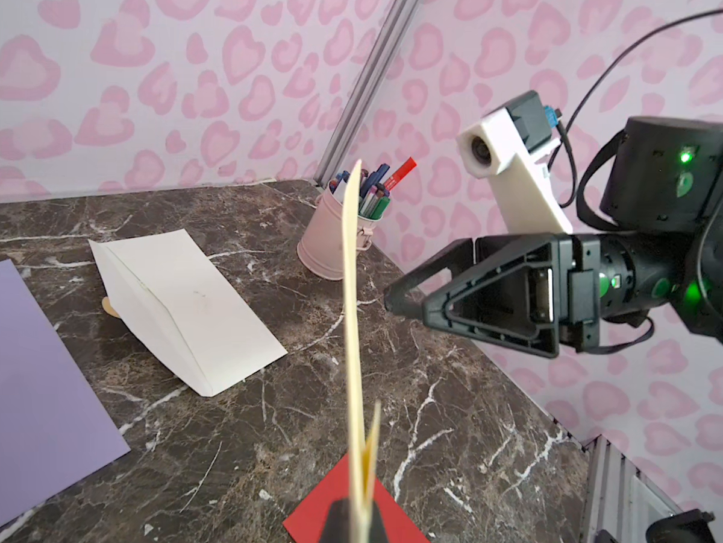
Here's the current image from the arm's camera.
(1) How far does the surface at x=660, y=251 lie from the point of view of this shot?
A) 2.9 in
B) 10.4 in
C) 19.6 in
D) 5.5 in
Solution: B
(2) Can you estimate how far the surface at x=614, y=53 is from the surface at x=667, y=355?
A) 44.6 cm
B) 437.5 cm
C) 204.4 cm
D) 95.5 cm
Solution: A
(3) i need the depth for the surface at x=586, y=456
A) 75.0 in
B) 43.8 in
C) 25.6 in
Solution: C
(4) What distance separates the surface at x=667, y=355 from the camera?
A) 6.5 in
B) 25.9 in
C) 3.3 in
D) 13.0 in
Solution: B
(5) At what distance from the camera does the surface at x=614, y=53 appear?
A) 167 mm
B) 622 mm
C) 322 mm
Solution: B
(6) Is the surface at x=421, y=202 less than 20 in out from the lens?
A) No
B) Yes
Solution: A
